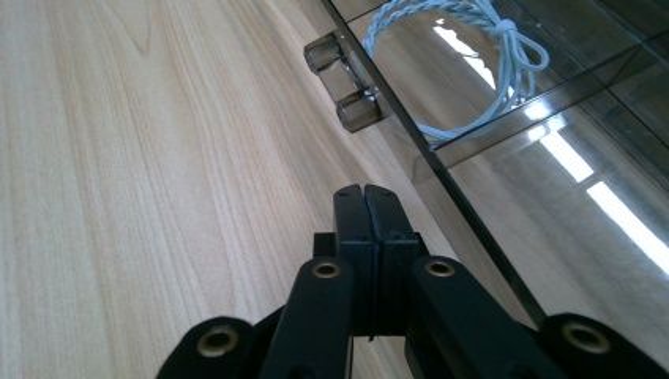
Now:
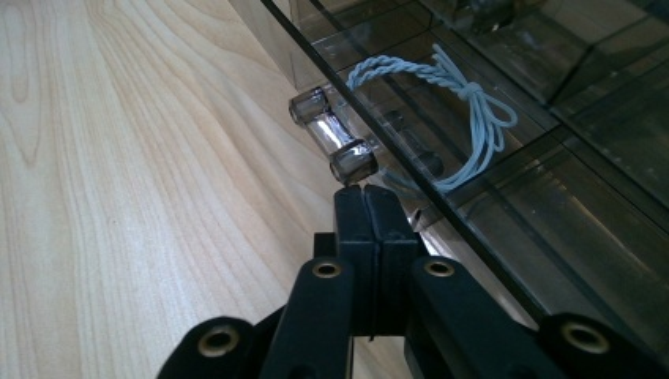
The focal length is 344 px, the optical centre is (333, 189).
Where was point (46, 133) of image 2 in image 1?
[156, 25]
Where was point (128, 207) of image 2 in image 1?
[248, 93]
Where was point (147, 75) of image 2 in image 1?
out of view
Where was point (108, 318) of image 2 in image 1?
[241, 191]
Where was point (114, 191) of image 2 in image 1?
[232, 79]
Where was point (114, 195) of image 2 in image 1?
[232, 82]
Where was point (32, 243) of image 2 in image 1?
[157, 123]
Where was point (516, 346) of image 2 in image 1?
on the gripper
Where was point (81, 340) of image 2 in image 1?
[218, 209]
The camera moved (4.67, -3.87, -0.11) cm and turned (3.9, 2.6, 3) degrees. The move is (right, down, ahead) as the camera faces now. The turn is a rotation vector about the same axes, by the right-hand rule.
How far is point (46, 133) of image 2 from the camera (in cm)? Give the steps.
In image 1: (156, 25)
Lens distortion: small
With the camera's turn undone = (156, 25) rotated by (-3.9, -2.6, -3) degrees = (133, 59)
Parallax in x = 133 - 46 = 87 px
Pixels from centre = 133 - 333 = -200 px
Depth = (focal length × move right - pixels from centre × move ahead) / parallax = (344 × 4.67 - (-200) × (-0.11)) / 87 = (1606.48 - 22) / 87 = 1584.48 / 87 = 18.2 cm
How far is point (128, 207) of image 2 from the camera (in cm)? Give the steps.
In image 1: (248, 93)
Lens distortion: small
With the camera's turn undone = (248, 93) rotated by (-3.9, -2.6, -3) degrees = (228, 122)
Parallax in x = 228 - 128 = 100 px
Pixels from centre = 228 - 333 = -105 px
Depth = (focal length × move right - pixels from centre × move ahead) / parallax = (344 × 4.67 - (-105) × (-0.11)) / 100 = (1606.48 - 11.55) / 100 = 1594.93 / 100 = 15.9 cm
